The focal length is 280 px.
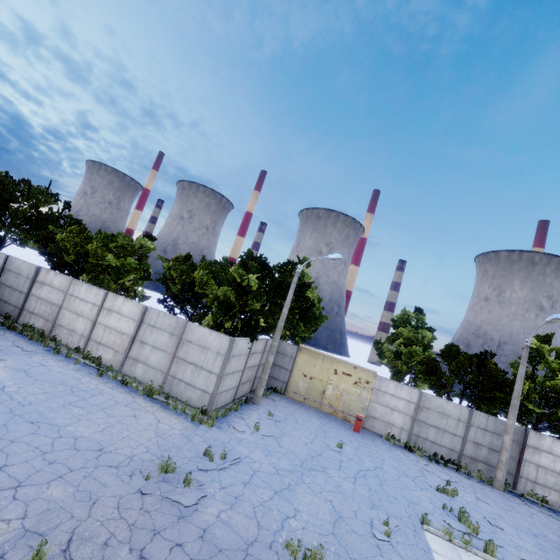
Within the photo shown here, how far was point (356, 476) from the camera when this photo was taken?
39.7 feet

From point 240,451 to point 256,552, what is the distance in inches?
173

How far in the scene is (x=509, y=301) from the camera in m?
77.4

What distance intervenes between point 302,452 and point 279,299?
357 inches

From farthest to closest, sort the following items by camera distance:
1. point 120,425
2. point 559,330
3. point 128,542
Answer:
1. point 559,330
2. point 120,425
3. point 128,542

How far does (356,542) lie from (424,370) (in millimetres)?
15967

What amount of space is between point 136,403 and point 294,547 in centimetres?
845

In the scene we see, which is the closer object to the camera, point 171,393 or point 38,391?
point 38,391

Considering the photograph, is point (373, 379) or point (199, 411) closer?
point (199, 411)

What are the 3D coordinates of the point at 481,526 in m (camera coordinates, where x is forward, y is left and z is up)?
(11.40, -8.21, -10.03)

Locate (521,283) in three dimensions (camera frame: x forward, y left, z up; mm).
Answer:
(77125, -66641, -844)

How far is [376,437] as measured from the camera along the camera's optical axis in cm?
1841

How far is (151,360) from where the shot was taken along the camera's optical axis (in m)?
14.7

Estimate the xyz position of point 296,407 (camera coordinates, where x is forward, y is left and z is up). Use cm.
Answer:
(1908, -110, -867)

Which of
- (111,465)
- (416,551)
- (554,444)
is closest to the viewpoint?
(111,465)

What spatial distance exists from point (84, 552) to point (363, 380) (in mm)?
17554

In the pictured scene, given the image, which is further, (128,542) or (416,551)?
(416,551)

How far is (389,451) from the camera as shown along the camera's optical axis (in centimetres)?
1659

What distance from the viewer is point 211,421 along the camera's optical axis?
12.1 metres

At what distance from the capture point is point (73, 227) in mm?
20969

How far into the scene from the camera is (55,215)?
25.9 m

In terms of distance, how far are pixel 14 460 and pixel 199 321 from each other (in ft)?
32.4

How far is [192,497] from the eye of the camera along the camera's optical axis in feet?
25.0
